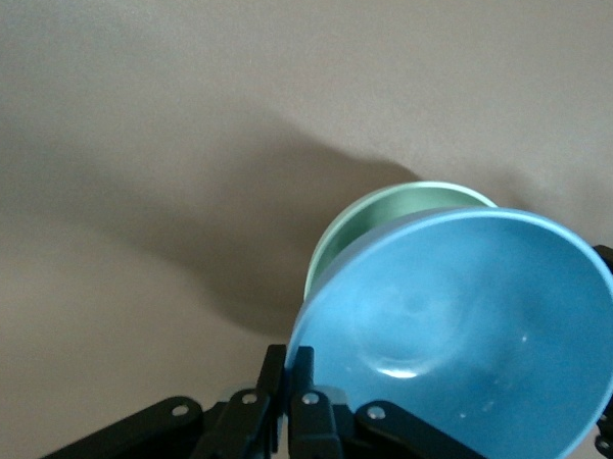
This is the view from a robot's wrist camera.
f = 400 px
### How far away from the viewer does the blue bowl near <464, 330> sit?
Around 7.4 inches

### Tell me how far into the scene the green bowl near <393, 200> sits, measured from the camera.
Around 8.7 inches

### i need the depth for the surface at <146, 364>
Around 10.6 inches

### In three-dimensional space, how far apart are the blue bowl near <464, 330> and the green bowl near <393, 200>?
Around 3.1 inches

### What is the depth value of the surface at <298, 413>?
Around 4.3 inches

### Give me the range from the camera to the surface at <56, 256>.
Around 9.5 inches

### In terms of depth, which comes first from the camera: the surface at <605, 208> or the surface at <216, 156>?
The surface at <216, 156>

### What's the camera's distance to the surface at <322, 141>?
Around 9.6 inches

